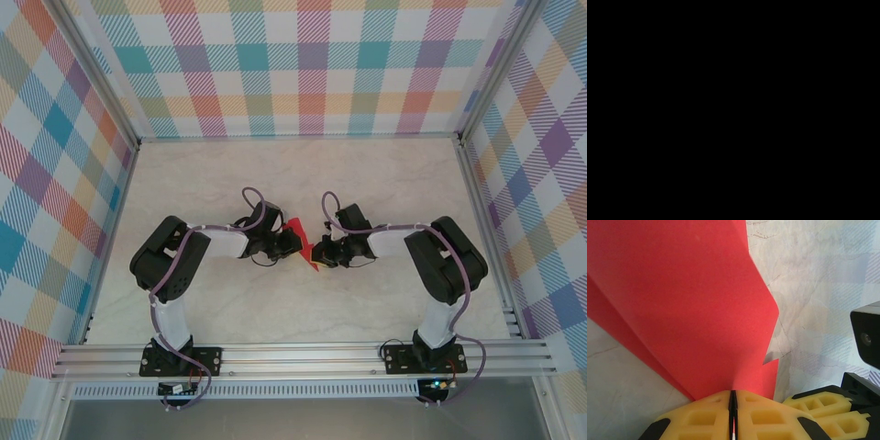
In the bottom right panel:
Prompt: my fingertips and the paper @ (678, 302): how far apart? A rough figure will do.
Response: 6 centimeters

